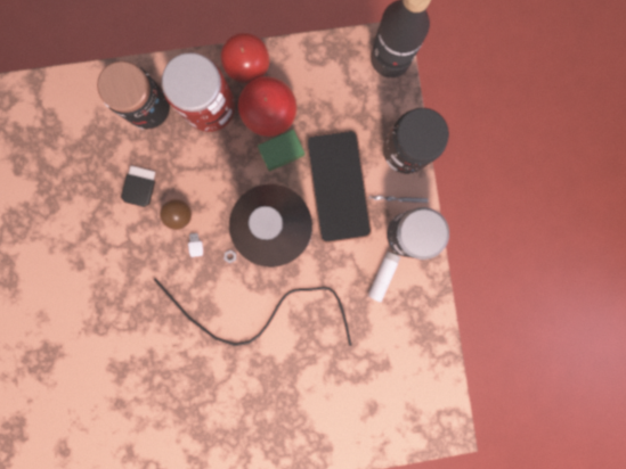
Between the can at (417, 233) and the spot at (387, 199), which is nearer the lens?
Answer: The can at (417, 233).
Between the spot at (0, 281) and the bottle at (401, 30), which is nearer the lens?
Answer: The bottle at (401, 30).
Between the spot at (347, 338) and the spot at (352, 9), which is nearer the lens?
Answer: The spot at (347, 338).
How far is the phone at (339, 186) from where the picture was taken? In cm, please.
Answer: Approximately 88.1 centimetres.
